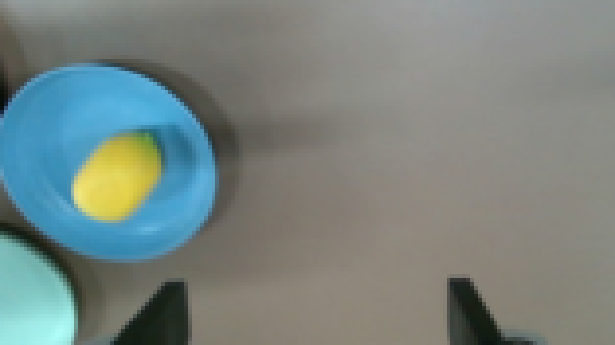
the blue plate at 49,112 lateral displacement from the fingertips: 267 mm left
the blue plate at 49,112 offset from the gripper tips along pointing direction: 255 mm
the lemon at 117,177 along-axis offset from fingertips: 219 mm
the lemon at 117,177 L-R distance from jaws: 187 mm left
